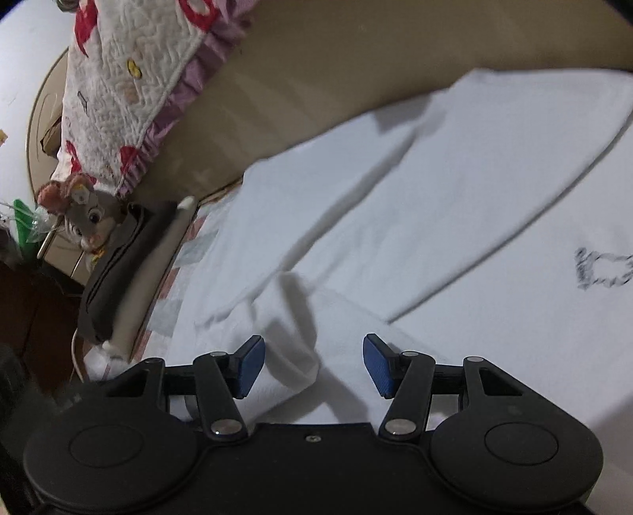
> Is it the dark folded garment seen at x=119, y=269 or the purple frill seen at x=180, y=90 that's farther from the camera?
dark folded garment
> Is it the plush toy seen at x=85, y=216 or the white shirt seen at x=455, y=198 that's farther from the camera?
plush toy
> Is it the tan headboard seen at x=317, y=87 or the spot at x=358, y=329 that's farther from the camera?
tan headboard seen at x=317, y=87
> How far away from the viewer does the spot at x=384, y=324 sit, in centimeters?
17.8
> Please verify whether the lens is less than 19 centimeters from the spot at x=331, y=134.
no
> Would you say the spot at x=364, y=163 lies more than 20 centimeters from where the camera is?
yes
